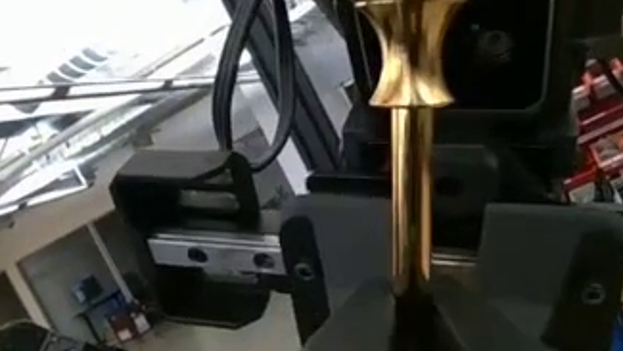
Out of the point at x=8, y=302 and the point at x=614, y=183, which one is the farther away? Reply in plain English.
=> Out of the point at x=8, y=302 and the point at x=614, y=183, the one further from the camera is the point at x=8, y=302.
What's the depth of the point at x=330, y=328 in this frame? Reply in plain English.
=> The camera sees the point at x=330, y=328 at a depth of 0.3 ft.
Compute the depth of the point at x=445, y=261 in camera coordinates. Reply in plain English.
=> The distance between the camera and the point at x=445, y=261 comes out to 0.5 ft.
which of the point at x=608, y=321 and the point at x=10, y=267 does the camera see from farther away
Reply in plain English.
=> Comparing the point at x=608, y=321 with the point at x=10, y=267, the object at greater depth is the point at x=10, y=267.
